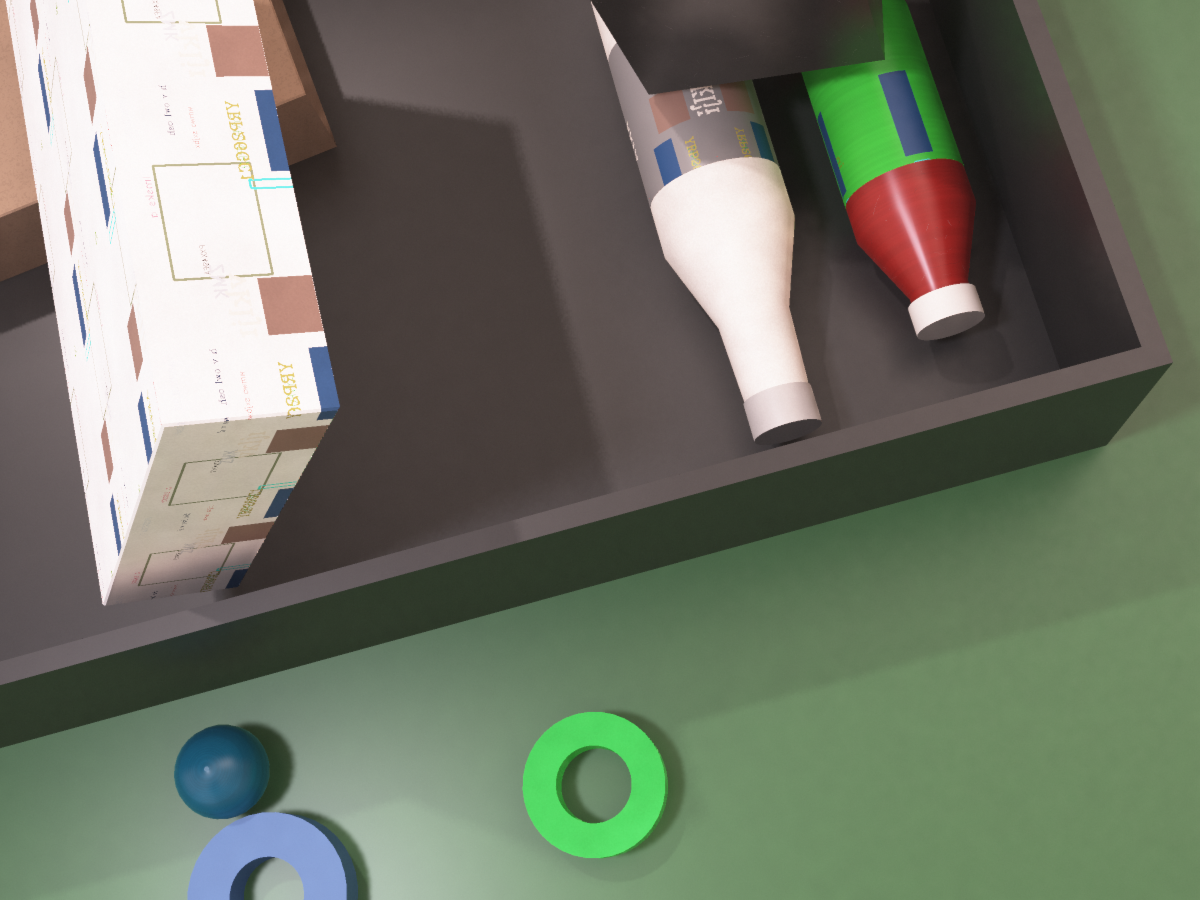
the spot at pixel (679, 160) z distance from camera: 0.692 metres.
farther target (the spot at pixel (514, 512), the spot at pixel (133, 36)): The spot at pixel (514, 512).
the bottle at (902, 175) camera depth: 0.684 metres.
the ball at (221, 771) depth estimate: 0.667 metres.
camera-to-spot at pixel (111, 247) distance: 0.523 metres.
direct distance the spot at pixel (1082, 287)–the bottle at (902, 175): 0.092 metres.
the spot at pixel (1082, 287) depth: 0.643 metres.
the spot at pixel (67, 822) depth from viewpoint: 0.708 metres.
